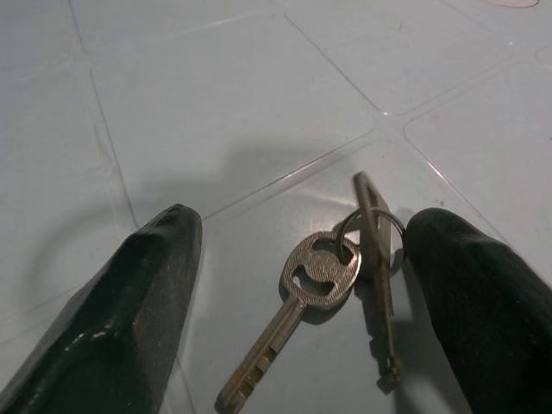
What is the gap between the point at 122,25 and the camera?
0.193 m

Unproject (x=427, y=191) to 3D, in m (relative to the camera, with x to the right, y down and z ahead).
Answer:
(0.055, -0.005, 0.127)

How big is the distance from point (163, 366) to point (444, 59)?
0.635ft

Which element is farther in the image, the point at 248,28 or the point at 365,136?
the point at 248,28

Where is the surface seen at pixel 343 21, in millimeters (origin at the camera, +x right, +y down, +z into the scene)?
(40, -107, 205)

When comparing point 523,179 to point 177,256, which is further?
point 523,179

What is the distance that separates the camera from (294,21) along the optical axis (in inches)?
7.96

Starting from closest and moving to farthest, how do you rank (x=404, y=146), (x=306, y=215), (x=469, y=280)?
(x=469, y=280) → (x=306, y=215) → (x=404, y=146)

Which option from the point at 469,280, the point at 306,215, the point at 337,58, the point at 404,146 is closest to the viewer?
the point at 469,280

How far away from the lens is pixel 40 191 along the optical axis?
0.121 meters

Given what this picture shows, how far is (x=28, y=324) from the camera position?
94 mm

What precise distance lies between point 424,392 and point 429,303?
0.072 ft

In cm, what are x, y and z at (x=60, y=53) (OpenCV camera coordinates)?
(-10.7, -7.5, 17.4)

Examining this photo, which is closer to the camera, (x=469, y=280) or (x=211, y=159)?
(x=469, y=280)

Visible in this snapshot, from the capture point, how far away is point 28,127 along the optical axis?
0.460ft

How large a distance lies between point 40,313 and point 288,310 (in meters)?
0.068

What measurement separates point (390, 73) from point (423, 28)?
0.058 metres

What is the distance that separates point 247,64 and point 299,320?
5.09 inches

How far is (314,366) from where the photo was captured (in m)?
0.090

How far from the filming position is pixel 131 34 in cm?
18.7

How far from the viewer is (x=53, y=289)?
10.0 centimetres

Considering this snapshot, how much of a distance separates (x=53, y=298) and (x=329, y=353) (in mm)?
78

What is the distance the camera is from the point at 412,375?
90 mm
